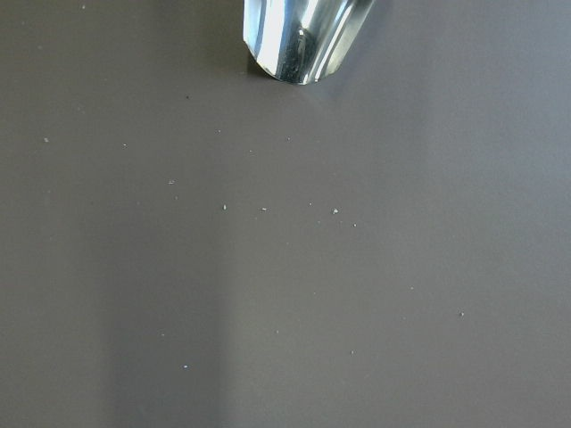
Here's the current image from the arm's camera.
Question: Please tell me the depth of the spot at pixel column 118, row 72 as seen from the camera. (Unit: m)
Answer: 0.298 metres

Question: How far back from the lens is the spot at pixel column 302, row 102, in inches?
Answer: 11.8 inches

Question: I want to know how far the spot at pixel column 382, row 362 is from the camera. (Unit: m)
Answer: 0.311 metres

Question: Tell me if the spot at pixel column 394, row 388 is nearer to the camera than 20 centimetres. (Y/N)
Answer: N

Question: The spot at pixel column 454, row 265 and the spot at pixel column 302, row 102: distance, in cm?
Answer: 16.5 centimetres

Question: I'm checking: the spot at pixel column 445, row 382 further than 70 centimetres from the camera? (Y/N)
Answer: N

